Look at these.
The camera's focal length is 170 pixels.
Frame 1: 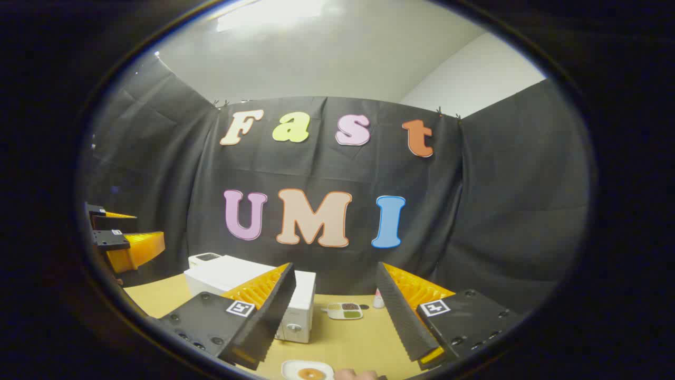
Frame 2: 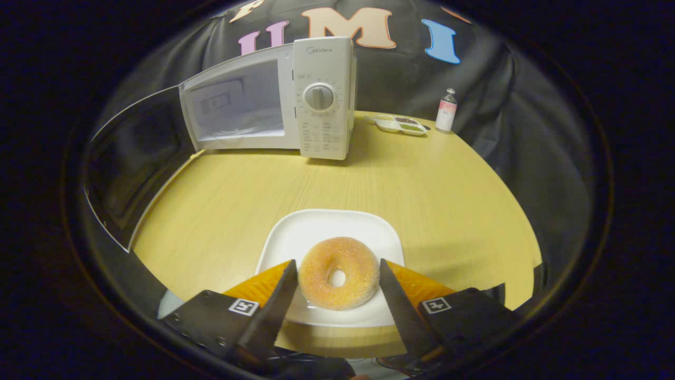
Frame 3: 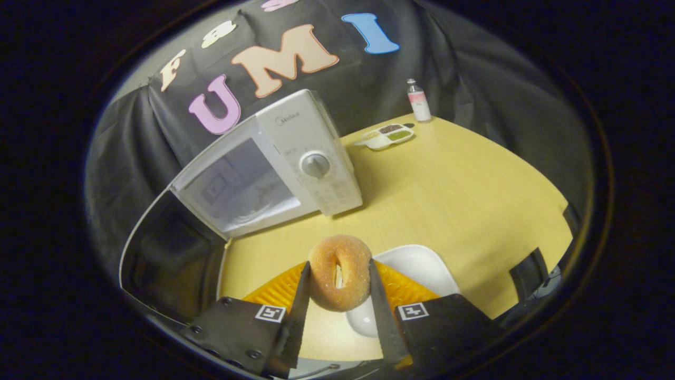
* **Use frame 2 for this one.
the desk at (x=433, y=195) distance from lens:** 24.5 centimeters.
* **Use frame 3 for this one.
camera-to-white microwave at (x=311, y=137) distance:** 22.8 centimeters.
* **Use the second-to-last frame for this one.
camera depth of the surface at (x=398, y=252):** 16.6 centimeters.
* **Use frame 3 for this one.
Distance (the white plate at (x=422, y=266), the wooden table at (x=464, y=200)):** 15.3 centimeters.
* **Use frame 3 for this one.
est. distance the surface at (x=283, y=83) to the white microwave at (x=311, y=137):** 49.3 centimeters.
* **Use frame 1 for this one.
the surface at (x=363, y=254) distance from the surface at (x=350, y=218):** 21.9 centimeters.
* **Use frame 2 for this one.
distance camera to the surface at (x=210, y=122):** 31.2 centimeters.
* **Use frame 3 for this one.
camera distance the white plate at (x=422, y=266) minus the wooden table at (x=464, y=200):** -4.8 centimeters.
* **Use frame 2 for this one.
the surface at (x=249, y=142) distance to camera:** 33.2 centimeters.
